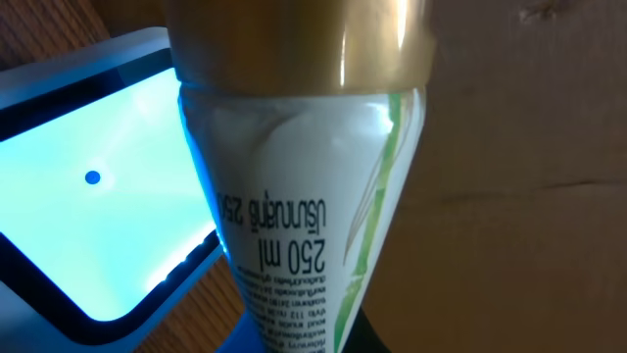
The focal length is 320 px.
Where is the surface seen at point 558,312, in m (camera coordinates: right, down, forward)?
(0.189, 0.104, 0.239)

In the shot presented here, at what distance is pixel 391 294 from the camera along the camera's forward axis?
0.270 metres

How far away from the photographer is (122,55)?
0.098 m

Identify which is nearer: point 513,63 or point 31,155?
point 31,155

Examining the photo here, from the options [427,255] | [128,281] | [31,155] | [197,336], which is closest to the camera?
[31,155]

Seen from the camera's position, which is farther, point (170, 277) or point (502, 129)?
point (502, 129)

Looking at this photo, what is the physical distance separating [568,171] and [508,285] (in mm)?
100

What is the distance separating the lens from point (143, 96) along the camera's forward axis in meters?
0.103

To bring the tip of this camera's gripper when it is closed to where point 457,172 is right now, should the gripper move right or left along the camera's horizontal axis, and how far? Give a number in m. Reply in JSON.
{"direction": "right", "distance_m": 0.094}

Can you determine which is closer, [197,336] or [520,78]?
[520,78]

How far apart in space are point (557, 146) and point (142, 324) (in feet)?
0.734

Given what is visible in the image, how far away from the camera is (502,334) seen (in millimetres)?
264

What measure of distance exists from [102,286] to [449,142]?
18.7 cm

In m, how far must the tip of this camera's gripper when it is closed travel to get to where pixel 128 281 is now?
0.059

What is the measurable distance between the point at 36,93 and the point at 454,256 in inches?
9.81

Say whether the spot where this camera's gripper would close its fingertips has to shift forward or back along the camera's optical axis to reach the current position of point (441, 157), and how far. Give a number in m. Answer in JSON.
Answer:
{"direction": "forward", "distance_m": 0.106}

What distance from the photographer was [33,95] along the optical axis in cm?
8.1

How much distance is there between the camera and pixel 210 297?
0.237 m

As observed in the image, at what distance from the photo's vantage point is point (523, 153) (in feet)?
0.618

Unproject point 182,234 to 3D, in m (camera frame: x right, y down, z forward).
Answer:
(-0.047, 0.022, 0.117)

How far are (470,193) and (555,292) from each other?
108 mm

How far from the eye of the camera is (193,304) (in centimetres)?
22.1

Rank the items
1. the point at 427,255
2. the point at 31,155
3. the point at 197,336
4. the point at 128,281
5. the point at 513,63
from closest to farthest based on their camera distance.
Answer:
the point at 31,155, the point at 128,281, the point at 513,63, the point at 197,336, the point at 427,255

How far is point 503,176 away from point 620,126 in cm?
6.1

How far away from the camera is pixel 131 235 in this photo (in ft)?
0.338

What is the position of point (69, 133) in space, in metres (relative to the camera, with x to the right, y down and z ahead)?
(-0.068, -0.012, 0.088)

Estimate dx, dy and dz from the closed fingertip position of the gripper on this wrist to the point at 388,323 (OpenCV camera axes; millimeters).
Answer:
(71, 100, 193)
